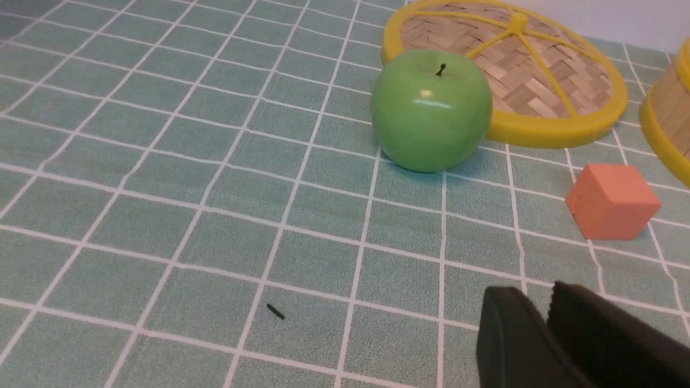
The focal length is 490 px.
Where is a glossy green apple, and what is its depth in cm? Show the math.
Pixel: (432, 103)
Opposite edges: (431, 50), (431, 171)
Size in the image = 171 - 50 = 121 px
Physical size ≈ 7.6 cm
Depth = focal length × physical size / size in the image = 490 × 7.6 / 121 = 30.8 cm
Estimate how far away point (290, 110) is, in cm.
35.6
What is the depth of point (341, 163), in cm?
32.5
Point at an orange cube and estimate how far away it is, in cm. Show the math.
Pixel: (612, 201)
Opposite edges: (612, 239), (613, 164)
Size in the image = √((613 - 612)² + (239 - 164)²) = 75 px
Physical size ≈ 4.8 cm
Depth = focal length × physical size / size in the image = 490 × 4.8 / 75 = 31.4 cm
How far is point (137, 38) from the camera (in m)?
0.388
